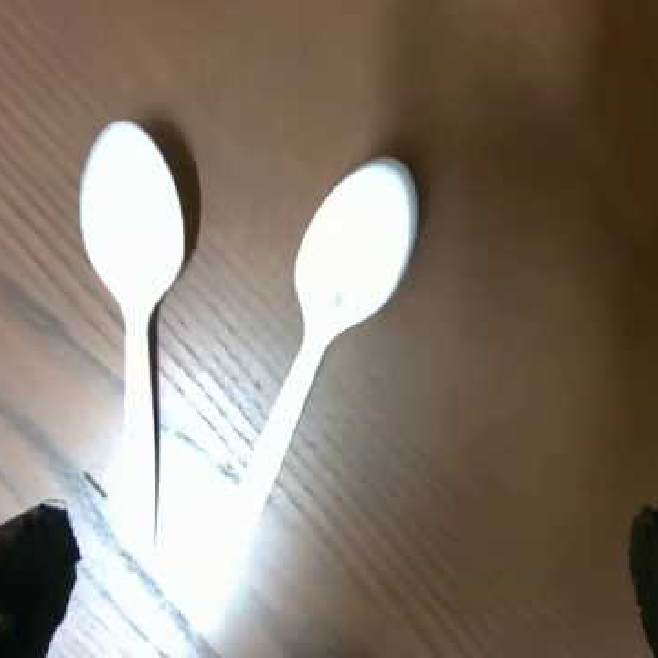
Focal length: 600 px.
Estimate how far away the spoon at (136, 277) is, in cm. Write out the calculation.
Physical span ≈ 15.0 cm
Opposite edges: (122, 121), (157, 501)
Span in the image = √((157 - 122)² + (501 - 121)²) = 382 px
Depth = focal length × physical span / span in the image = 600 × 15.0 / 382 = 23.6 cm
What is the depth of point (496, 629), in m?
0.252
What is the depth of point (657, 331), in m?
0.228
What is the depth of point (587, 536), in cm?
24.4
